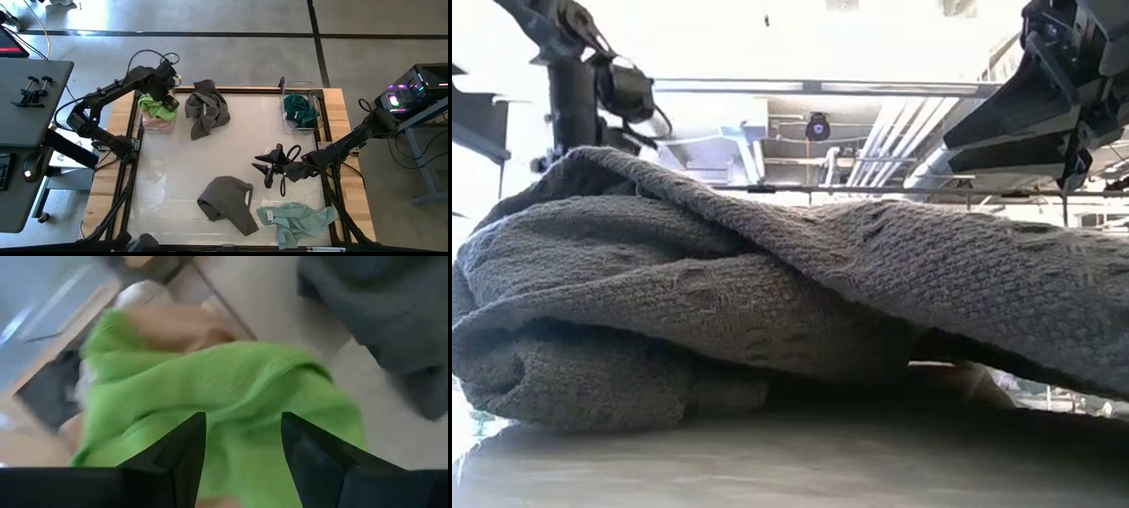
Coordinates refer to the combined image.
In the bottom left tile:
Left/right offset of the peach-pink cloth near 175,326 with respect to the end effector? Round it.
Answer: 5 cm left.
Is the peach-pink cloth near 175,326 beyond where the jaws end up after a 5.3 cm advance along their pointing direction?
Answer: Yes.
